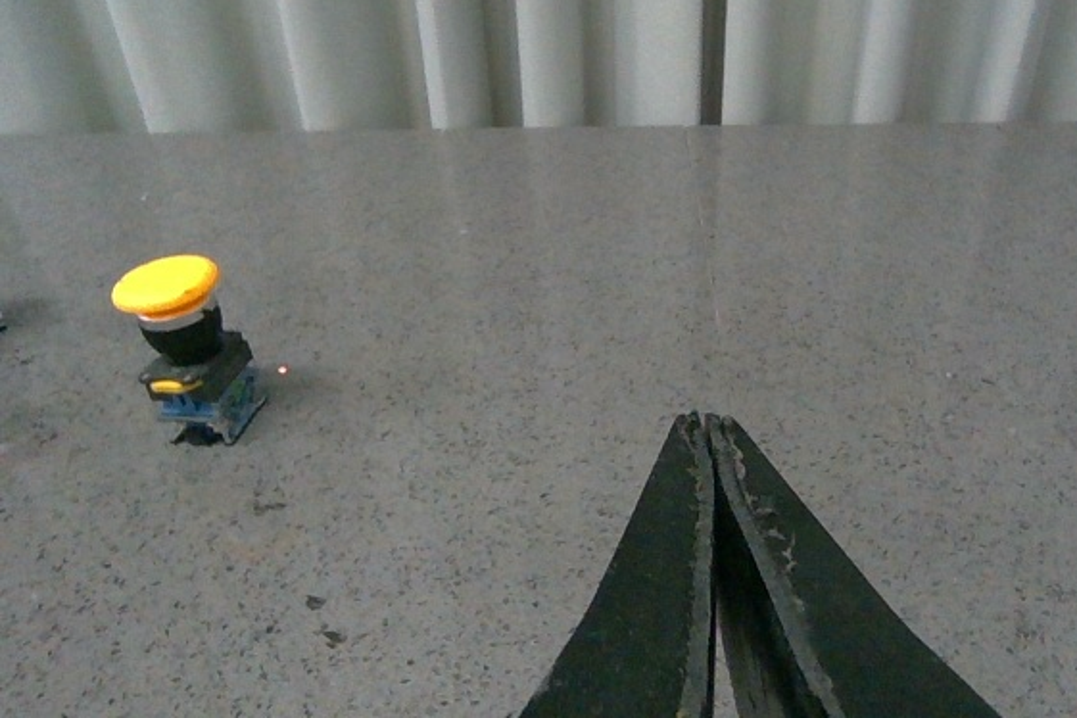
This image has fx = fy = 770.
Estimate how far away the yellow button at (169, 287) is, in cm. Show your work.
Physical size ≈ 3.8 cm
Opposite edges: (114, 287), (214, 287)
Size in the image = 214 - 114 = 100 px
Depth = focal length · physical size / size in the image = 770 · 3.8 / 100 = 29.3 cm
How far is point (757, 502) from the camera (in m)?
0.08
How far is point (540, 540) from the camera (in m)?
0.28
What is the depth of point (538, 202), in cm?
54.1
